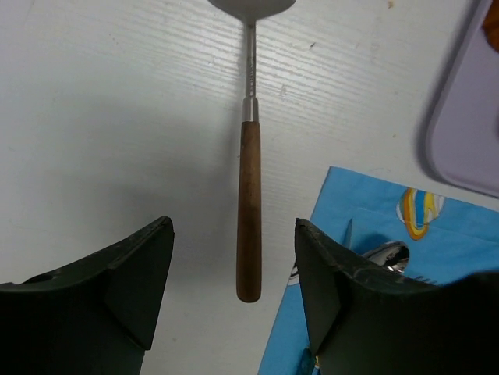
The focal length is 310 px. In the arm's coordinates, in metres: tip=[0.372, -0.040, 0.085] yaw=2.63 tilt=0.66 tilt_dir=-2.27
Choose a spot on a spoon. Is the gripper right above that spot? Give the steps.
Spoon: at (252, 208)
Spot straight below the gripper: (222, 191)
Error right in the image ≈ 0.012 m
Error up in the image ≈ 0.002 m
Image right, in the arm's axes = (cos(yaw), sin(yaw)) = (cos(2.63), sin(2.63)) = (-0.872, 0.490)
Image up, in the arm's axes = (-sin(yaw), cos(yaw)) = (-0.490, -0.872)
Move = error right × image right + error up × image up = 0.012 × (-0.872, 0.490) + 0.002 × (-0.490, -0.872) = (-0.011, 0.004) m
Goal = tip + move = (0.372, -0.040) + (-0.011, 0.004) = (0.361, -0.036) m
Length of the move = √((-0.011)² + 0.004²) = 0.012 m
Lined up (within 0.02 m)? 0.012 < 0.02, so yes
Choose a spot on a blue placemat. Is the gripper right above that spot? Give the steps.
Blue placemat: at (451, 234)
Spot straight below the gripper: (222, 191)
Error right in the image ≈ 0.182 m
Error up in the image ≈ -0.041 m
Image right, in the arm's axes = (cos(yaw), sin(yaw)) = (cos(2.63), sin(2.63)) = (-0.872, 0.490)
Image up, in the arm's axes = (-sin(yaw), cos(yaw)) = (-0.490, -0.872)
Move = error right × image right + error up × image up = 0.182 × (-0.872, 0.490) + (-0.041) × (-0.490, -0.872) = (-0.139, 0.125) m
Goal = tip + move = (0.372, -0.040) + (-0.139, 0.125) = (0.233, 0.085) m
Length of the move = √((-0.139)² + 0.125²) = 0.187 m
Lined up (within 0.02 m)? 0.187 ≥ 0.02, so no
